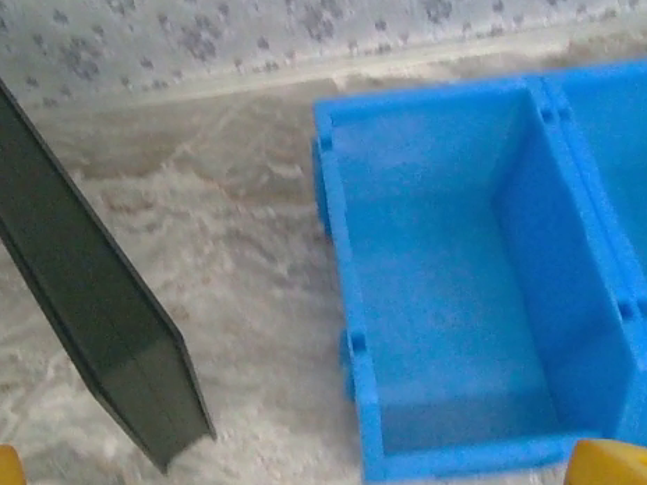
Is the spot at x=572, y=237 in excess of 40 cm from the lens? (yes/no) no
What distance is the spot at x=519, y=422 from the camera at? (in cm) approx. 37.4 cm
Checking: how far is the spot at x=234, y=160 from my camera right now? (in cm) approx. 49.2 cm
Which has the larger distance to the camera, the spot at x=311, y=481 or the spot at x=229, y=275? the spot at x=229, y=275
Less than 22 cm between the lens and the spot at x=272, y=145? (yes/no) no
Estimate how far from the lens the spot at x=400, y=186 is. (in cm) approx. 43.6 cm
